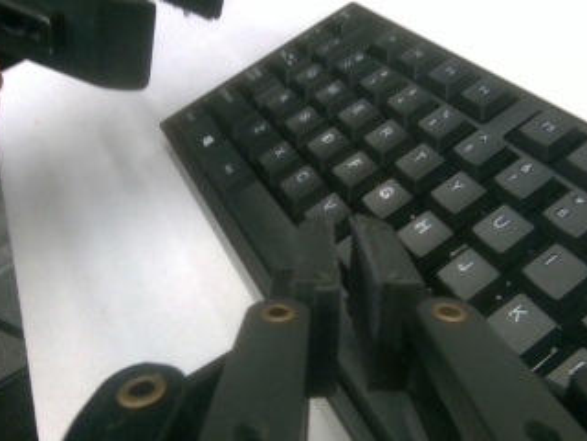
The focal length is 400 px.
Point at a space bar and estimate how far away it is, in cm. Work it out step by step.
Pixel: (261, 219)
Endpoints: (248, 238), (285, 214)
Apparent span = √((285 − 248)² + (238 − 214)²) = 44 px
Physical span ≈ 1.7 cm
Distance from the camera = focal length × physical span ÷ apparent span = 400 × 1.7 ÷ 44 = 15.5 cm
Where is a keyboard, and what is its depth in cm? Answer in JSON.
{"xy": [364, 124], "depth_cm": 16.4}
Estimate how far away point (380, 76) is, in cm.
17.7
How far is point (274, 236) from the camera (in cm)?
14.7
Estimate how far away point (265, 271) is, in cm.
13.3
